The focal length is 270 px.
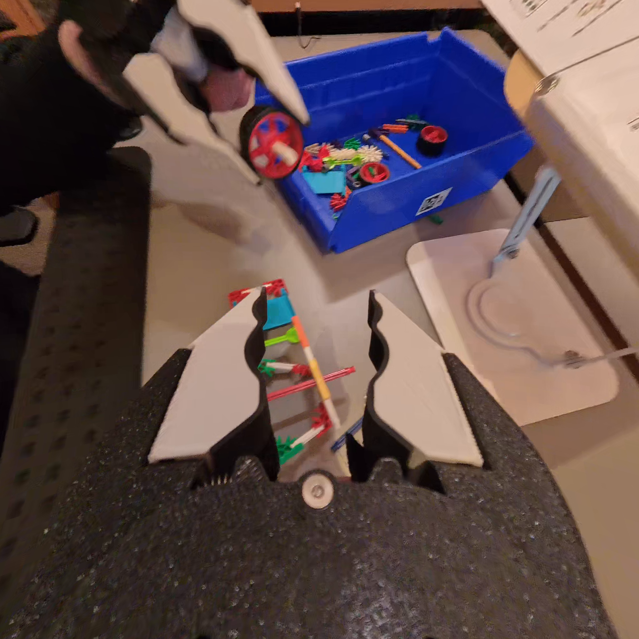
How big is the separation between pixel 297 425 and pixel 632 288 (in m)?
0.44

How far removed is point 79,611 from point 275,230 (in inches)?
13.52

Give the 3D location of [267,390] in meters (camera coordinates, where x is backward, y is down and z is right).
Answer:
(-0.265, 0.070, -0.051)

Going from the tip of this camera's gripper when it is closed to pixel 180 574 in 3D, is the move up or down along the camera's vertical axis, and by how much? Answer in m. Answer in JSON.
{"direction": "down", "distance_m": 0.054}

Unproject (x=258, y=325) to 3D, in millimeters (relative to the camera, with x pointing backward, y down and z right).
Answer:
(-104, 3, -24)

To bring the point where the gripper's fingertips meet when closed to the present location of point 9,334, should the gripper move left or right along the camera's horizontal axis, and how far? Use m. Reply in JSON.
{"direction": "left", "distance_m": 0.306}

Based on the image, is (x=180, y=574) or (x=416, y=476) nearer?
(x=180, y=574)

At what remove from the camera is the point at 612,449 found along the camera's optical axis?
0.26 metres

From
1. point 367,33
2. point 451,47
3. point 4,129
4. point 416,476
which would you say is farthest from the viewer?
point 367,33

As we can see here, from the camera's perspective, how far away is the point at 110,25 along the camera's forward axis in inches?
6.31

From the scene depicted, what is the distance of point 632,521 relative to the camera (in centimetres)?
23.3

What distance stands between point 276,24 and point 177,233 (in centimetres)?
53.0

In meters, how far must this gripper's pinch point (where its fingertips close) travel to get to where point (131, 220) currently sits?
0.30

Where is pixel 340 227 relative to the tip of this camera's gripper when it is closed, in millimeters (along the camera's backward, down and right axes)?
(-121, -79, 21)

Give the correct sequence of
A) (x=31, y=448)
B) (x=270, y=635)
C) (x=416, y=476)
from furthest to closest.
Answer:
(x=31, y=448) > (x=416, y=476) > (x=270, y=635)

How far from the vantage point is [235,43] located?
160 millimetres

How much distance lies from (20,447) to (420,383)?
316mm

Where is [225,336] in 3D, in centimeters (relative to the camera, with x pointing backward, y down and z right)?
(-9.7, 0.6, -3.4)

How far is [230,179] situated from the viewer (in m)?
0.37

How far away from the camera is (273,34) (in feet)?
1.78

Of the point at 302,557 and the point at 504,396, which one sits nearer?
the point at 302,557

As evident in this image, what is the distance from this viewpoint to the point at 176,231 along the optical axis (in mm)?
334

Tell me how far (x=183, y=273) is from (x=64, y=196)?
6.95 inches

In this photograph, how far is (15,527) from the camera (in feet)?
0.65

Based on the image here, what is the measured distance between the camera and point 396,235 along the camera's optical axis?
0.35 metres

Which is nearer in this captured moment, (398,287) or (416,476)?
(416,476)

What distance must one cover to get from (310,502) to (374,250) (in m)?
0.32
